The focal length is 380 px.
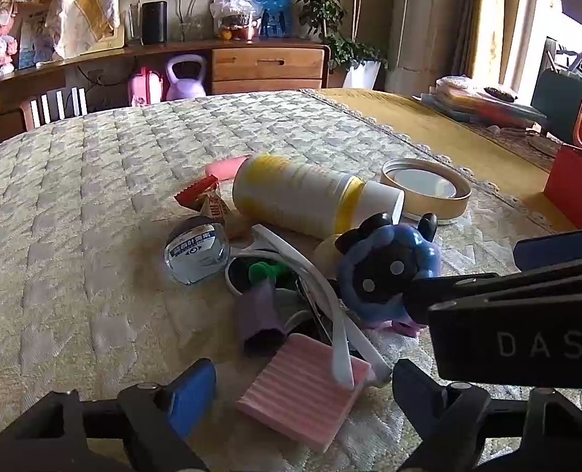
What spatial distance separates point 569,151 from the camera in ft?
1.06

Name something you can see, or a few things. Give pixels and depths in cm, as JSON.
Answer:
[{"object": "toy", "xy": [388, 274], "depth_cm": 16.2}]

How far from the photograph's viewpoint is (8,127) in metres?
1.27

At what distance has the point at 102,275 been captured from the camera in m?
0.21

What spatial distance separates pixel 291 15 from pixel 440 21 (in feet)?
2.41

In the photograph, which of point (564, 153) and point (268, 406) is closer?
point (268, 406)

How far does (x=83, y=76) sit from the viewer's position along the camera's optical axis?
1524 millimetres

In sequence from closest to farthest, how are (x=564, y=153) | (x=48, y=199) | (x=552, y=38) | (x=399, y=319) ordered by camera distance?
(x=399, y=319) → (x=48, y=199) → (x=564, y=153) → (x=552, y=38)

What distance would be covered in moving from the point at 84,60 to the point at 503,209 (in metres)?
1.66

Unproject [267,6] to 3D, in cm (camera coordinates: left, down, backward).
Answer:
(12.2, -114.7, -166.4)

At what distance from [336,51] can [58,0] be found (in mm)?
1288

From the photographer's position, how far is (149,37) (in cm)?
153.5

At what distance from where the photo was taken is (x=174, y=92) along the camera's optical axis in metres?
1.51

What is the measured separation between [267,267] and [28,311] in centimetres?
14.3

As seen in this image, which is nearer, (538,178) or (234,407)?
(234,407)

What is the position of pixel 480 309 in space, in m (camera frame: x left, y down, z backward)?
(-0.045, 0.017, -0.082)

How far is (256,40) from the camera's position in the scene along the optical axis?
5.211 feet

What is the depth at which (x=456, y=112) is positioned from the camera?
0.60m
